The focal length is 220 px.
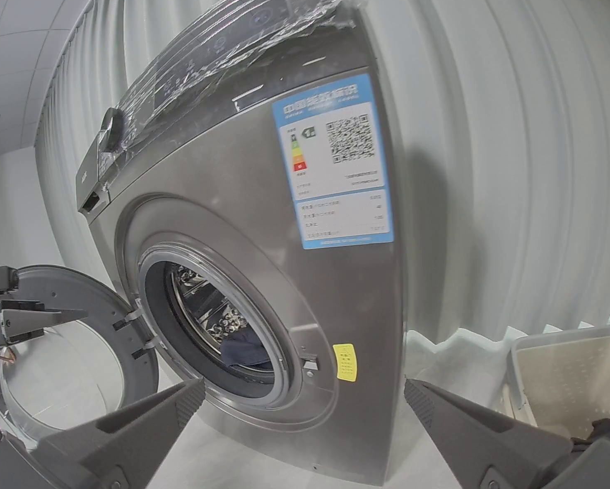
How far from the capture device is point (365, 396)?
0.198m

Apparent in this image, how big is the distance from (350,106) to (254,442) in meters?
0.675

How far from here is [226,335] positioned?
1.620 feet

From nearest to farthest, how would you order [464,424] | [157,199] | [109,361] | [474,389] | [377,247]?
[464,424]
[377,247]
[157,199]
[109,361]
[474,389]

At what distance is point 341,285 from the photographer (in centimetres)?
16.6

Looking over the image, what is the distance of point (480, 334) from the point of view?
25.58 inches

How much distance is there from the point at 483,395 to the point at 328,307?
2.340ft

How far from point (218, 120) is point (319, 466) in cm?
63.7

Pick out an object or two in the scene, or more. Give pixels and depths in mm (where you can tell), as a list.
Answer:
- basket (591, 378)
- drum (246, 350): 429 mm

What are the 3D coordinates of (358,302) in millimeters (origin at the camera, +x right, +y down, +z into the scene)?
(43, 46, 165)

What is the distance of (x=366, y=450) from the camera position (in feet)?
0.789

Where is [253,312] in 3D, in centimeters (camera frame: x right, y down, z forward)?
(-5.6, 7.3, 22.2)

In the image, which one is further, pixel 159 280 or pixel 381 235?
pixel 159 280

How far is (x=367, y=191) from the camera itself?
0.136 meters

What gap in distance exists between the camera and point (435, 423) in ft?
0.200

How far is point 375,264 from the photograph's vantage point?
0.490 ft

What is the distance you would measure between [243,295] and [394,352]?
0.532 ft
